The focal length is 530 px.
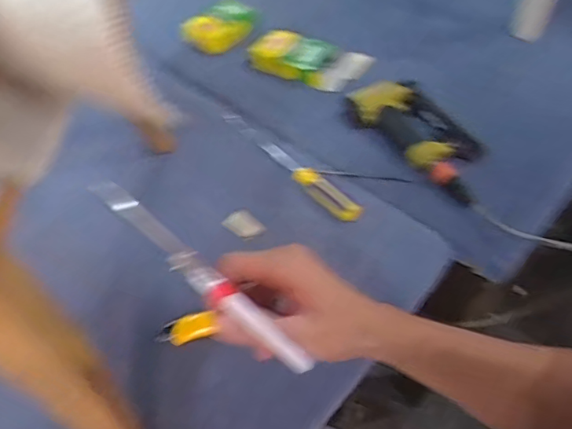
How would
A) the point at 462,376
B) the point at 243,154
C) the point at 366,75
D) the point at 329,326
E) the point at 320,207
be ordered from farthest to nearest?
the point at 366,75 → the point at 243,154 → the point at 320,207 → the point at 462,376 → the point at 329,326

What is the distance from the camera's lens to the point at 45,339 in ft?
1.19

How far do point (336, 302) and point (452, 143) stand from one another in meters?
0.48

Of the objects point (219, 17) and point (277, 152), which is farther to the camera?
point (219, 17)

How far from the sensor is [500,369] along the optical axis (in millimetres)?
431

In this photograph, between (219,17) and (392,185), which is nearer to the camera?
(392,185)

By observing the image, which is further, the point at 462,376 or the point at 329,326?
the point at 462,376

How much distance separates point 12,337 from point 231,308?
0.14 metres

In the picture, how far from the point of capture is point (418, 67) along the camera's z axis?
0.98 metres

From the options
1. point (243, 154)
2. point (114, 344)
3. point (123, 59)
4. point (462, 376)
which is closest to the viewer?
point (123, 59)

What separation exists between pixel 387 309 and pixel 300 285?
0.08 meters

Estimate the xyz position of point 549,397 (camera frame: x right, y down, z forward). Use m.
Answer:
(0.226, 0.156, 0.451)

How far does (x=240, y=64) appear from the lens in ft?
3.12

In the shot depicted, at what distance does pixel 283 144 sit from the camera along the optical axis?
2.806 feet

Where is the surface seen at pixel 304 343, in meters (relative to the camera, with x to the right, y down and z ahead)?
(0.013, 0.089, 0.362)

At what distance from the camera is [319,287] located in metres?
0.39

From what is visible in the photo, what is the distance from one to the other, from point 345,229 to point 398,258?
0.288 ft

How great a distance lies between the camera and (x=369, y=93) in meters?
0.82

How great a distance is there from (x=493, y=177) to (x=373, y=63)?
0.31 metres

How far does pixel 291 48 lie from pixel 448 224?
412mm

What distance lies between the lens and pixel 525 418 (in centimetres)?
45.0

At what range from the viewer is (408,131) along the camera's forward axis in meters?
0.81

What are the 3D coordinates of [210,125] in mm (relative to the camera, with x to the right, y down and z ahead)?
(-126, -148, 873)
